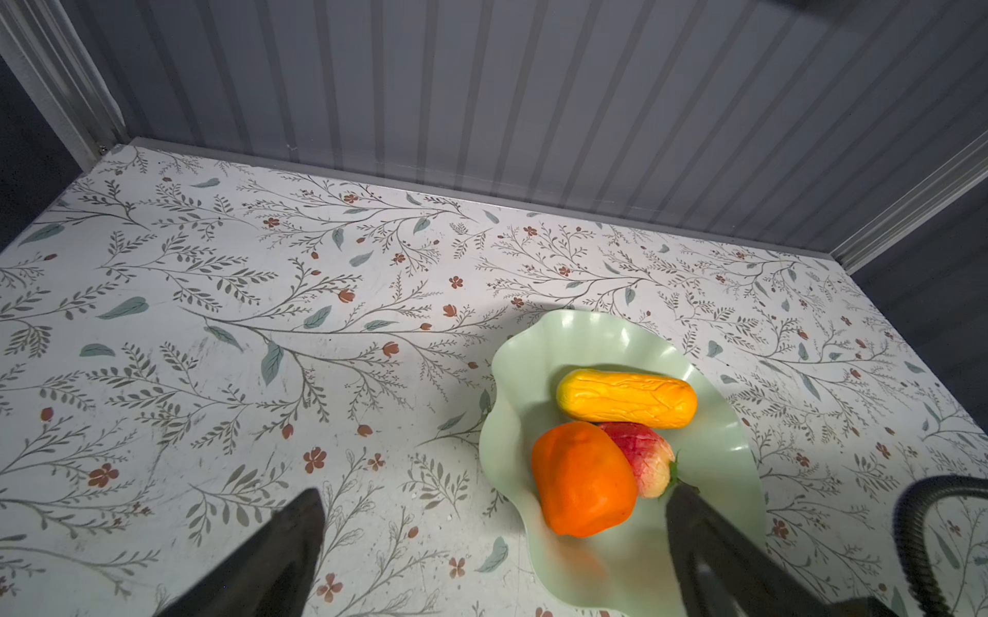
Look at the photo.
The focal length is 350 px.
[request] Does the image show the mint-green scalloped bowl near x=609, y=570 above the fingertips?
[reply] No.
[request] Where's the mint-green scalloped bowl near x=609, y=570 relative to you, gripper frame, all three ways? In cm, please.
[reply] Travel 8.0 cm right, 17.0 cm down and 7.5 cm forward.
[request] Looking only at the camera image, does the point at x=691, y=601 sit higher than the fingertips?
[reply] No.
